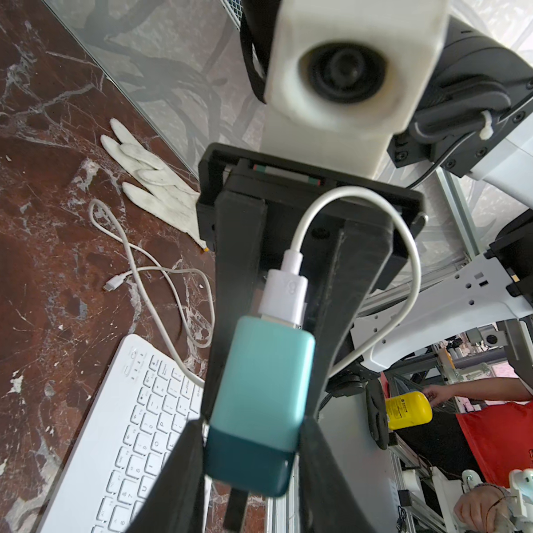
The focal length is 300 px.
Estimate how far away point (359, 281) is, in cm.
10.9
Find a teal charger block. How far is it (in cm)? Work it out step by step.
Location: (259, 409)
Edges: (217, 395), (303, 417)
Apparent span = sqrt((303 - 217)^2 + (417 - 395)^2) = 89 px
True span: about 2.6 cm
Depth = focal length * true span / apparent span = 300 * 2.6 / 89 = 8.8 cm
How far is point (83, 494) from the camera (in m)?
0.223
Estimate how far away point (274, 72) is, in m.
0.068
